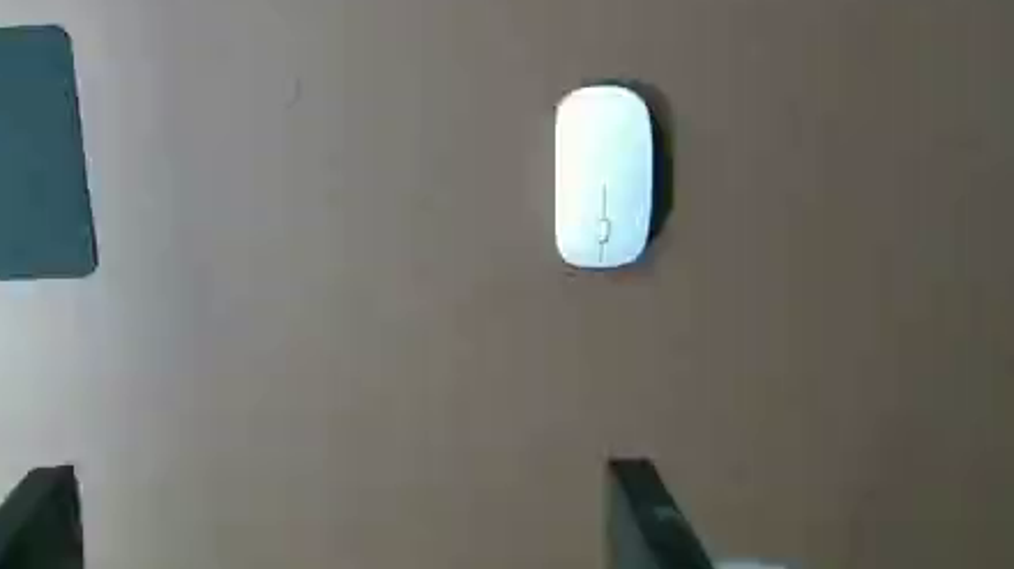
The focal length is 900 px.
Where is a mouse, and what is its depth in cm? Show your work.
Pixel: (604, 123)
Edges: (604, 86), (604, 268)
Size in pixels = 268 - 86 = 182 px
True size ~ 11.3 cm
Depth = focal length * true size / size in pixels = 900 * 11.3 / 182 = 55.9 cm
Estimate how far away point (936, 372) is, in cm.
56.7
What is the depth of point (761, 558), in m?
0.596
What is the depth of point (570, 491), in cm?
59.4
